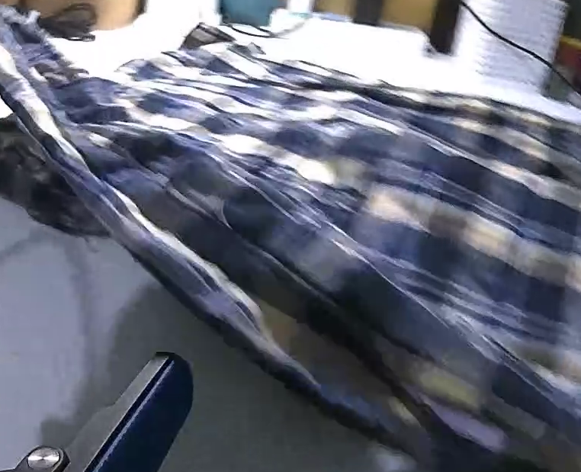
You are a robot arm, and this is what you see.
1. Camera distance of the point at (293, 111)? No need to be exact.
32 centimeters
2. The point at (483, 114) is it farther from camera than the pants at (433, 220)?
yes
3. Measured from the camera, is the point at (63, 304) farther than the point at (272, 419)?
yes
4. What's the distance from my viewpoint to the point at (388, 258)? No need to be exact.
19 centimeters
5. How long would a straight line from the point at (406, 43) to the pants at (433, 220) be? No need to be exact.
41 centimeters
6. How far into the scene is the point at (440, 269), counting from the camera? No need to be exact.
18 centimeters
